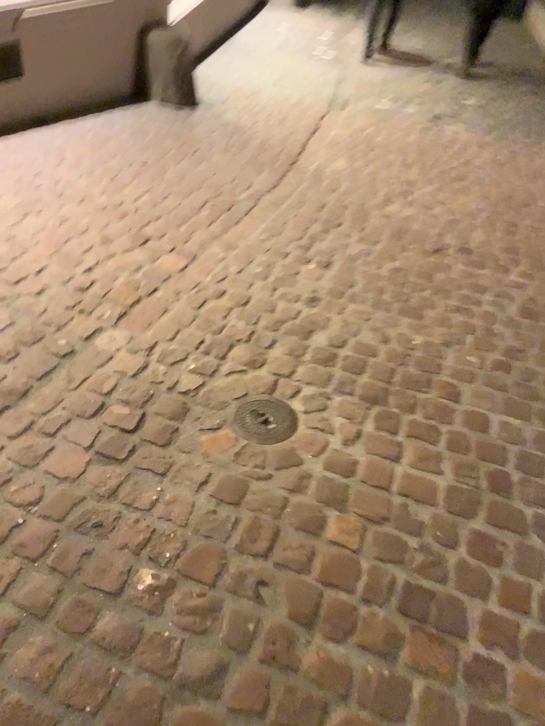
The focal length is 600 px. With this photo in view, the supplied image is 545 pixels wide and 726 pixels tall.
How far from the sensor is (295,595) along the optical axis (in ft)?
4.36

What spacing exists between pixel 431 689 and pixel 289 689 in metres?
0.29

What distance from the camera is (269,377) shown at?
1.93 meters

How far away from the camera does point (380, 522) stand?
1.52m

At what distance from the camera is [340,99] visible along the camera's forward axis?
4.79m

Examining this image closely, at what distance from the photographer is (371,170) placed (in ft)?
11.7

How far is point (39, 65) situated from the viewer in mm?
3115

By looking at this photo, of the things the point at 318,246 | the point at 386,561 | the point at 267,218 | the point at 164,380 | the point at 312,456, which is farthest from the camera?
the point at 267,218

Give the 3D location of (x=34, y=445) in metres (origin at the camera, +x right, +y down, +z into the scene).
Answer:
(-0.63, 0.24, 1.60)

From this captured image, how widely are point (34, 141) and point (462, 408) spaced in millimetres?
2558

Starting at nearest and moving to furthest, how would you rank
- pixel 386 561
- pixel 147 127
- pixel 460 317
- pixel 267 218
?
pixel 386 561, pixel 460 317, pixel 267 218, pixel 147 127

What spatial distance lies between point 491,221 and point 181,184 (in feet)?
5.26

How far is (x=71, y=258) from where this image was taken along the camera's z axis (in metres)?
2.33

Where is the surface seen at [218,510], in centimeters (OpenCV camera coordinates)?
(-13, 39, 149)

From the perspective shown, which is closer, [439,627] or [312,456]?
[439,627]

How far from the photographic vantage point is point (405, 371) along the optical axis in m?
2.02

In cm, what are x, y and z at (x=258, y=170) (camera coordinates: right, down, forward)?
(-7, -103, 333)

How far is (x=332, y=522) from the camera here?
1.50 m

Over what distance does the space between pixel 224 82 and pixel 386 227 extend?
254 centimetres

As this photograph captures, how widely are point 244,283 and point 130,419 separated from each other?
86cm

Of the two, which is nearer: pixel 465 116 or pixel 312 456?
pixel 312 456

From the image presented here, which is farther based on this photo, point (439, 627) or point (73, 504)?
point (73, 504)

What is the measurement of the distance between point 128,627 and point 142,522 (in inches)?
10.2
